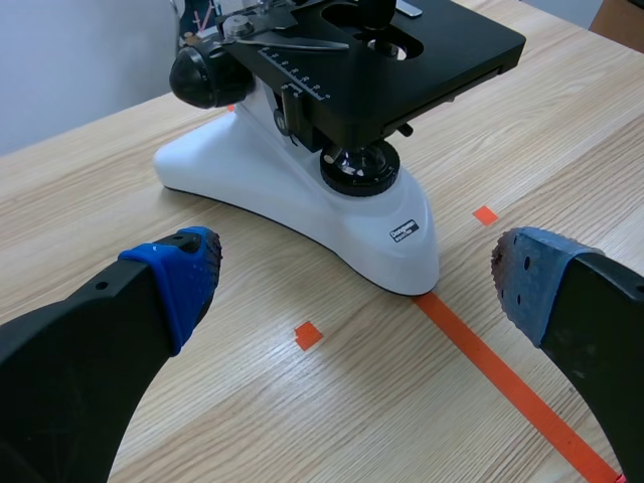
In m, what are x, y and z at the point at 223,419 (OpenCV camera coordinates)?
(-0.074, 0.124, 0.285)

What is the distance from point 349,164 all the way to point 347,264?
0.314 feet

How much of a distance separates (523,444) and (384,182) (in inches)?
8.38

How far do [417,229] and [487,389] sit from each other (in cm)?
13.2

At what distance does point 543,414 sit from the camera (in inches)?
11.20

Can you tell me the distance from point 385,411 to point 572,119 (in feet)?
1.40

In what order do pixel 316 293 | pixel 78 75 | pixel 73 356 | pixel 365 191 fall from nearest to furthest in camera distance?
1. pixel 73 356
2. pixel 365 191
3. pixel 316 293
4. pixel 78 75

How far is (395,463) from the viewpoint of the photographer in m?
0.27

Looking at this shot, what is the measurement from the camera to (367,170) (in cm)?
30.8

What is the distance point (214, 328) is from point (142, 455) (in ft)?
0.33

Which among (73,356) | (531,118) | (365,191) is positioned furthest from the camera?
(531,118)

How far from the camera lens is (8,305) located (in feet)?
1.12

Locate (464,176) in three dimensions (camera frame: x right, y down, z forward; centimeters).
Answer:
(15.0, -7.8, 42.7)

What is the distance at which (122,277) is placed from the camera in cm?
8.5

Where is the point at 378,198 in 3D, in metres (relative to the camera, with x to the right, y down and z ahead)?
(0.042, -0.040, 0.314)

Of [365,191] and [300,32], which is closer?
[300,32]

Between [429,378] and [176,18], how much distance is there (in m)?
1.40

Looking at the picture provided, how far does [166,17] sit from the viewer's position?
4.261 ft

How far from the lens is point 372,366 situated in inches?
12.08

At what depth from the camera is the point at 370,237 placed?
0.31m

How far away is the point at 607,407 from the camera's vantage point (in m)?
0.08

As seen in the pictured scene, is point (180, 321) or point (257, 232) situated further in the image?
point (257, 232)

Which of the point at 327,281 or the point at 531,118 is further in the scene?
the point at 531,118
